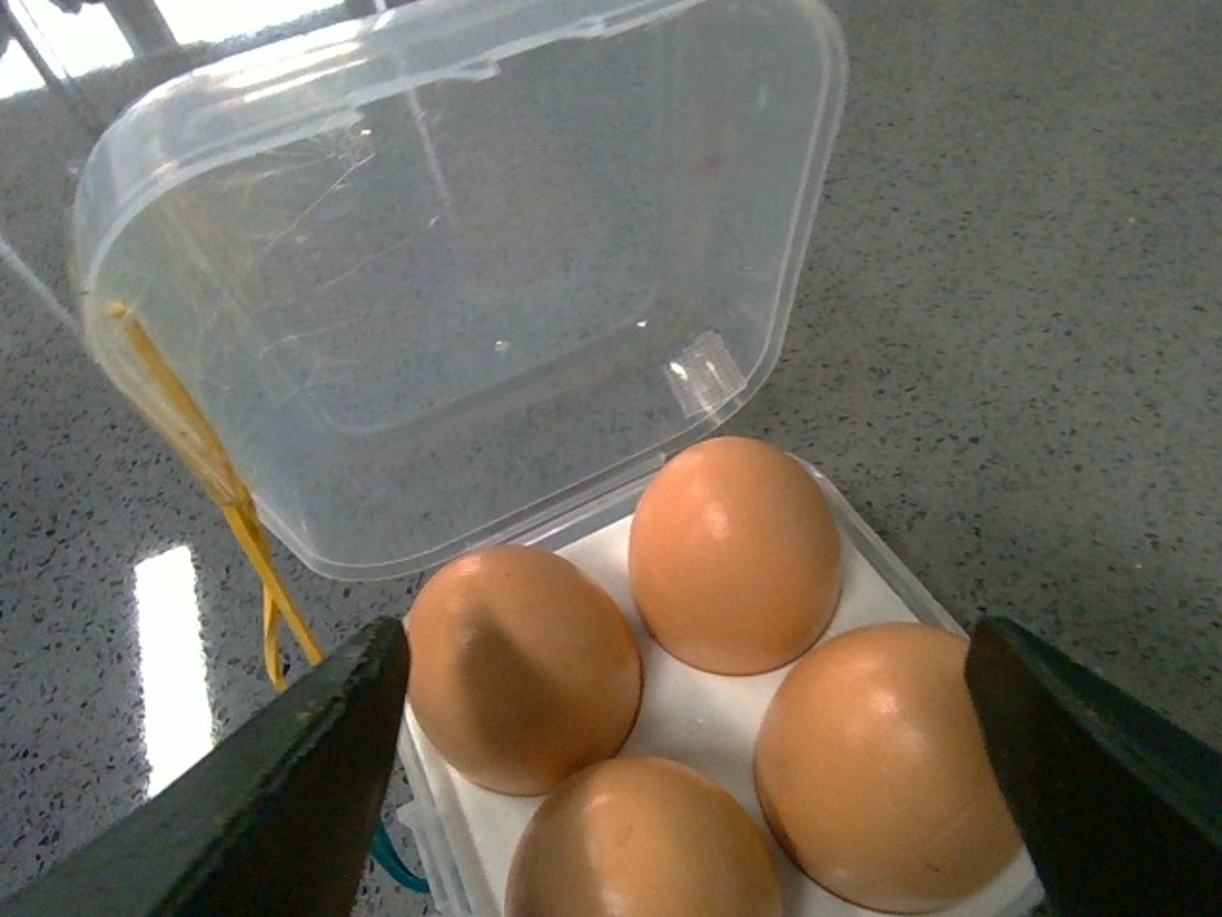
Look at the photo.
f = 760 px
teleop here, will the top egg at (736,539) fit between the pads at 0.02 metres open? (yes/no) -> no
